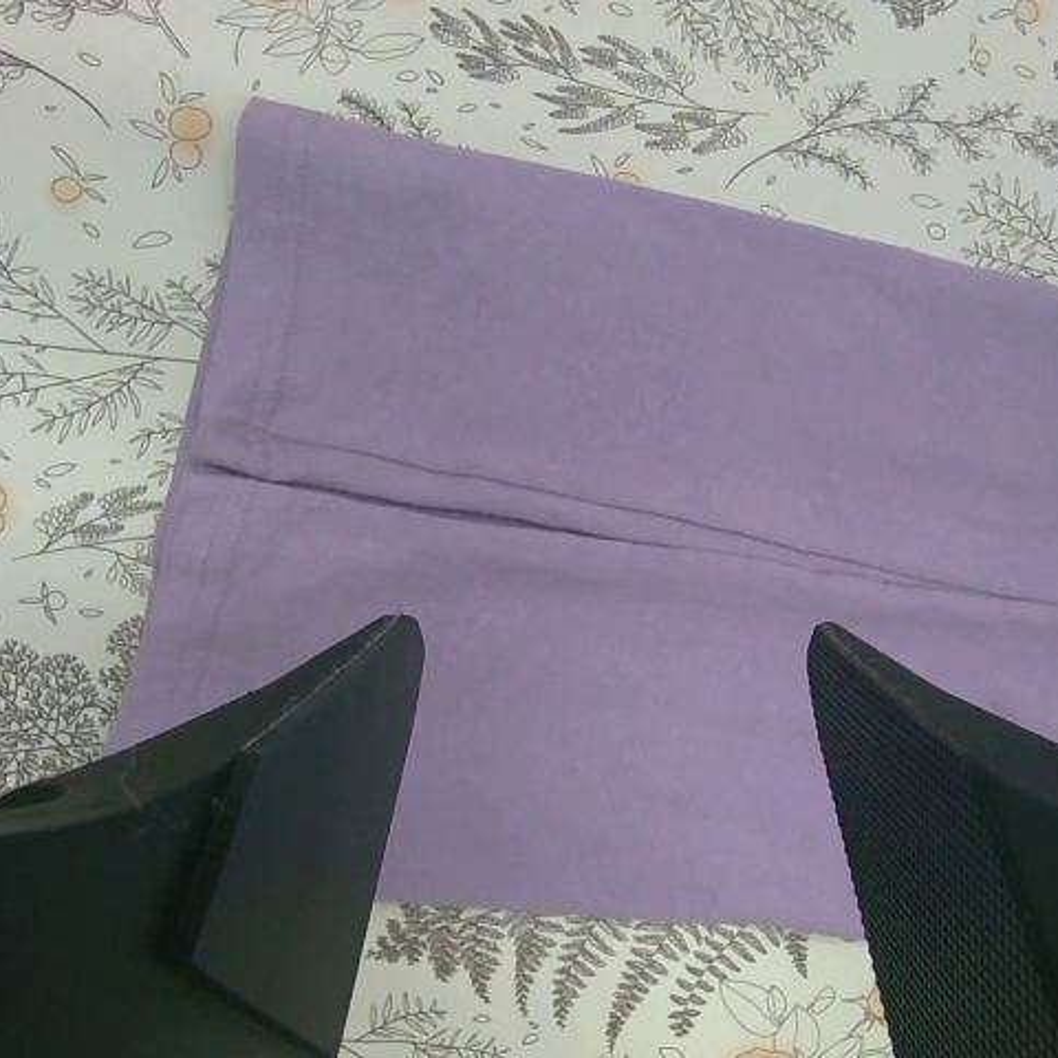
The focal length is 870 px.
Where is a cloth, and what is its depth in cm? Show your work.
Position in the image: (629, 435)
Edge pixels: (685, 920), (843, 237)
Size in the image = sqrt((843 - 685)**2 + (920 - 237)**2) = 701 px
True size ~ 23.2 cm
Distance = focal length * true size / size in the image = 870 * 23.2 / 701 = 28.8 cm
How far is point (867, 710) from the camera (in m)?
0.113
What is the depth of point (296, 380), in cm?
26.5
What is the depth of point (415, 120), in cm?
27.7
